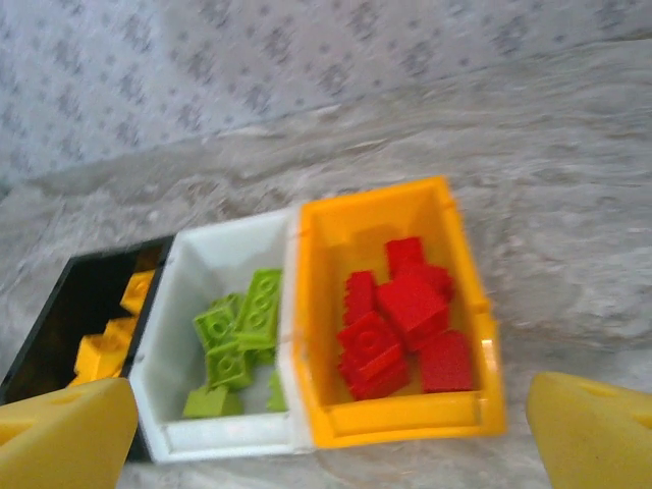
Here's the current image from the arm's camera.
The picture puts the white bin at 205,260 at a depth of 37.9 centimetres.
Between the orange-yellow bin at 408,418 and the black bin at 71,295, the object deeper in the scene is the black bin.
The camera sees the spot at 89,311 at a depth of 39.0 centimetres.
